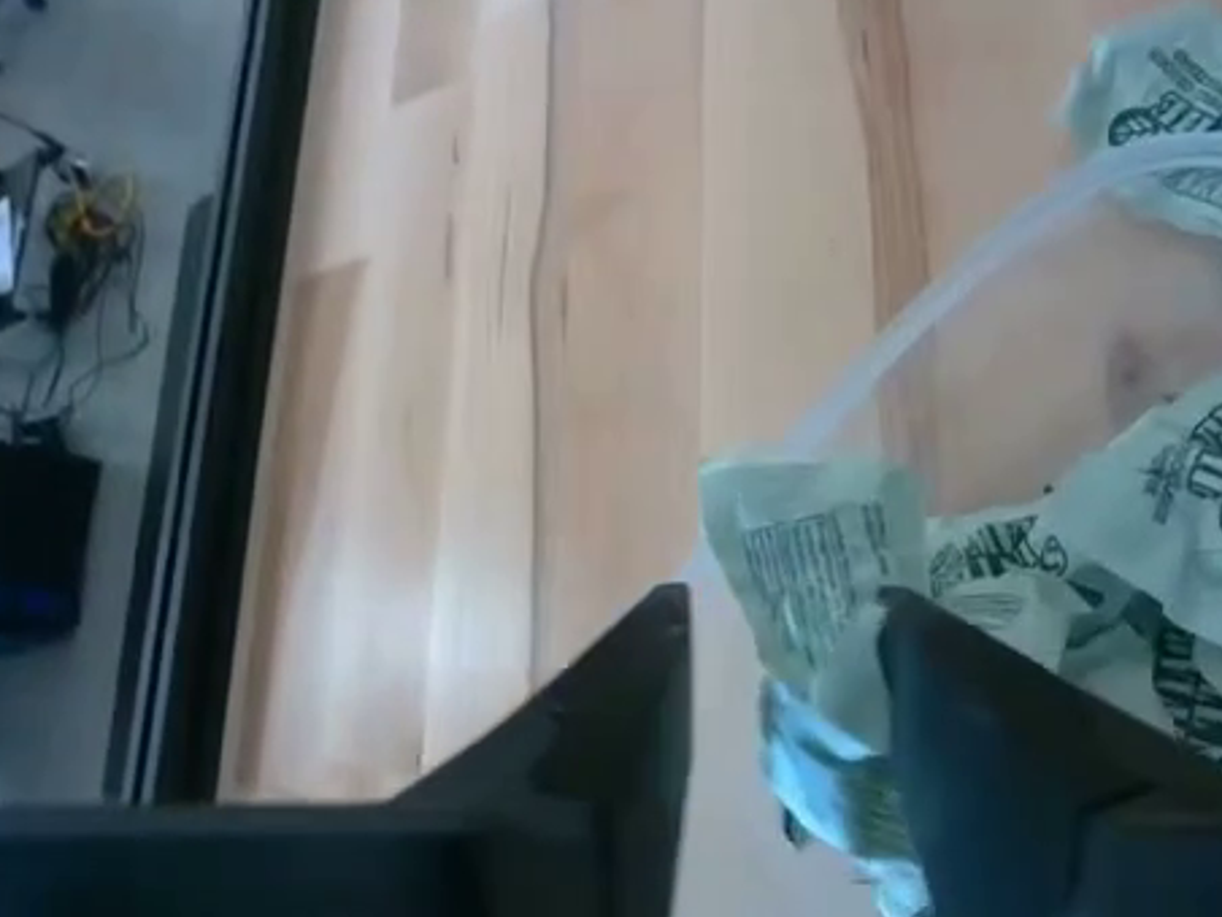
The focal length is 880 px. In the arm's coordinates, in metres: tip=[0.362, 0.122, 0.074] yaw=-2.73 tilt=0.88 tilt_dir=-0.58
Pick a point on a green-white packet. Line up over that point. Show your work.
Green-white packet: pixel (1169, 79)
Going straight down, the gripper lands at: (832, 638)
Offset right in the picture: about 0.054 m
Offset up in the picture: about 0.099 m
Picture right, in the arm's axes = (cos(yaw), sin(yaw)) = (cos(-2.73), sin(-2.73)) = (-0.916, -0.400)
Picture up, in the arm's axes = (-sin(yaw), cos(yaw)) = (0.400, -0.916)
Move = offset right * picture right + offset up * picture up = 0.054 * (-0.916, -0.400) + 0.099 * (0.400, -0.916) = (-0.010, -0.112) m
Goal = tip + move = (0.362, 0.122) + (-0.010, -0.112) = (0.352, 0.010) m
Length of the move = sqrt((-0.010)^2 + (-0.112)^2) = 0.112 m
Lined up to begin with (within 0.02 m)? 0.112 >= 0.02, so no
